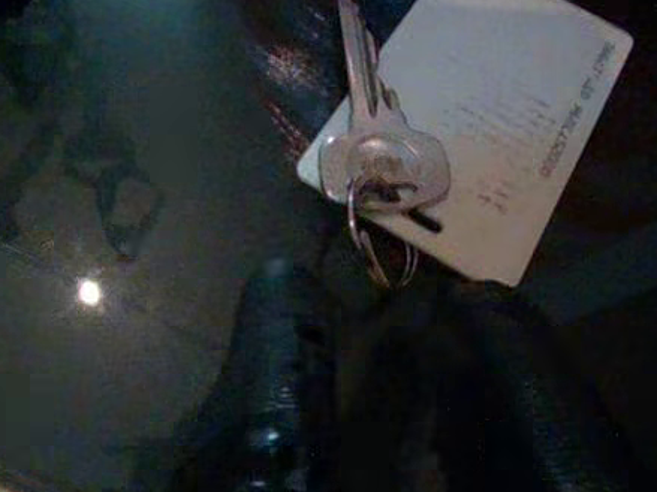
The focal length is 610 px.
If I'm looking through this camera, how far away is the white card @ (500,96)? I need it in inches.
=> About 5.7 in.
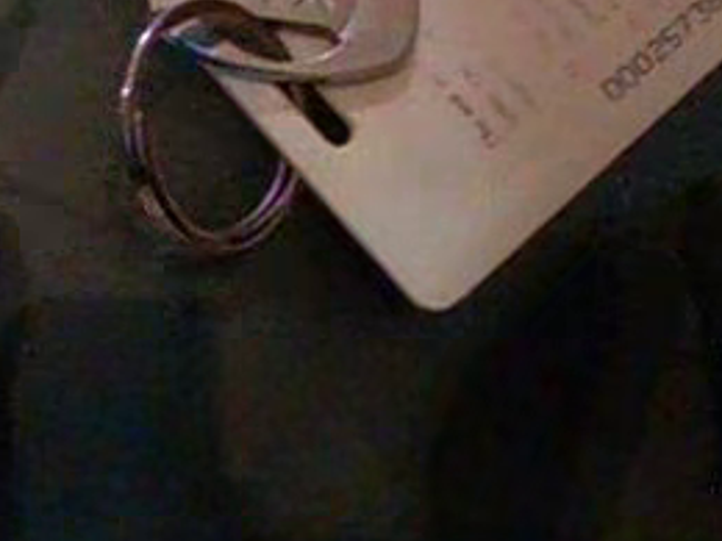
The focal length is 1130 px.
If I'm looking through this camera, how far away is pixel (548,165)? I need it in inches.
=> About 4.5 in.
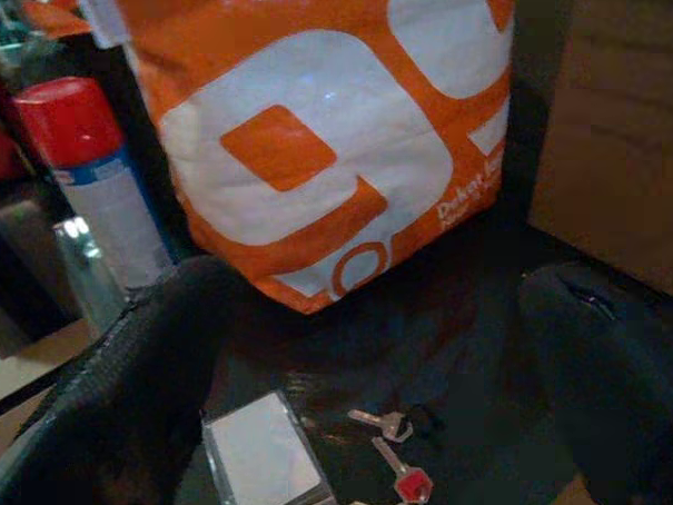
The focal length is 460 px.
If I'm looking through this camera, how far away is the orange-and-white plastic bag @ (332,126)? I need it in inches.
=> About 12.2 in.
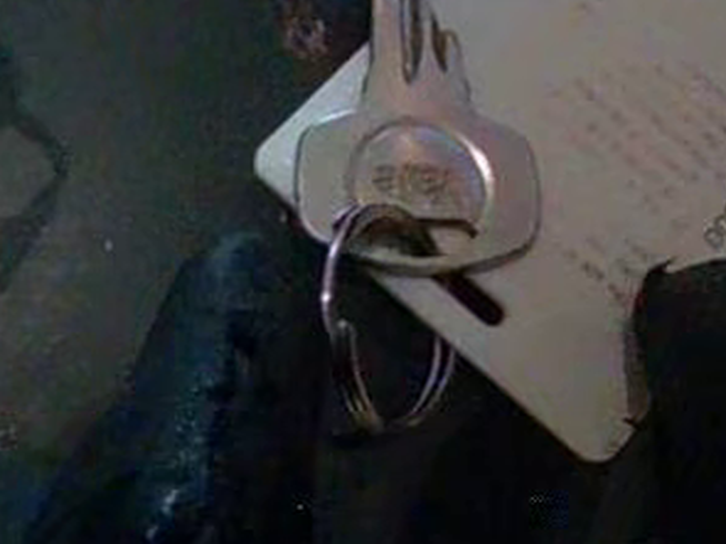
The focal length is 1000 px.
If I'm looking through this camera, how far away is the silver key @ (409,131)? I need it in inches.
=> About 4.4 in.
